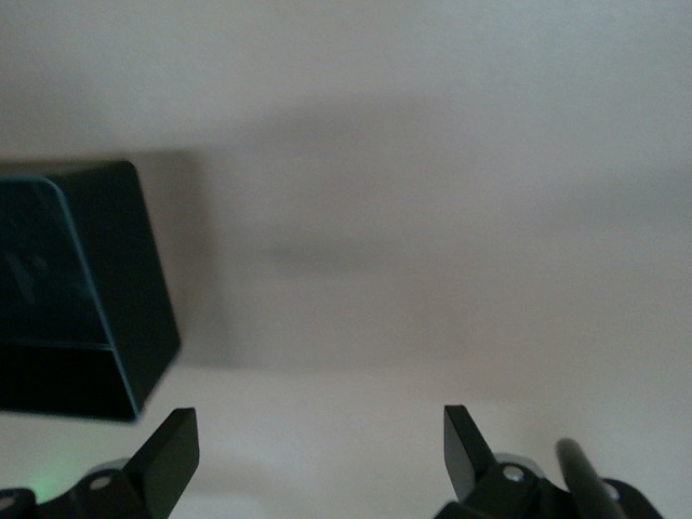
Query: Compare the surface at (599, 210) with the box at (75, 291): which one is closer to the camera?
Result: The surface at (599, 210)
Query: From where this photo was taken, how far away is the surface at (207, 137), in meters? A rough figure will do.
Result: 0.37m
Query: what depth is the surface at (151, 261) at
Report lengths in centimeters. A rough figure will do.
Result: 41cm
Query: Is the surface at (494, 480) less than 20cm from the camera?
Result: Yes
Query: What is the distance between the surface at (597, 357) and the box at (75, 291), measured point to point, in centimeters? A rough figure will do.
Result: 53cm
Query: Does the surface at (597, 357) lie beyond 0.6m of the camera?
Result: No
